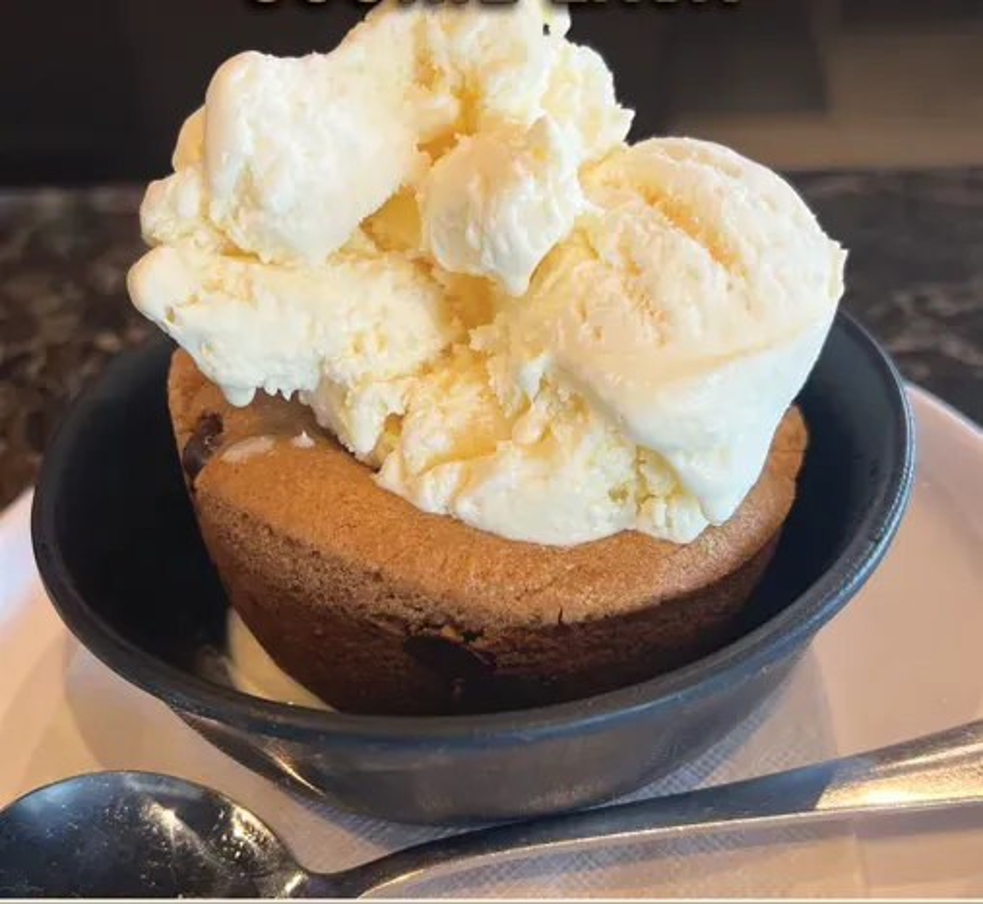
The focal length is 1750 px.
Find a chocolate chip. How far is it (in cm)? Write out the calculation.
Position in the image: (448, 658)
Edges: (404, 641), (493, 672)
Apparent size = √((493 − 404)² + (672 − 641)²) = 94 px
Real size ≈ 1.5 cm
Distance = focal length × real size / apparent size = 1750 × 1.5 / 94 = 27.9 cm
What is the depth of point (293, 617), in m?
0.298
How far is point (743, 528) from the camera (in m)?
0.292
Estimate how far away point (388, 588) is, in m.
0.281
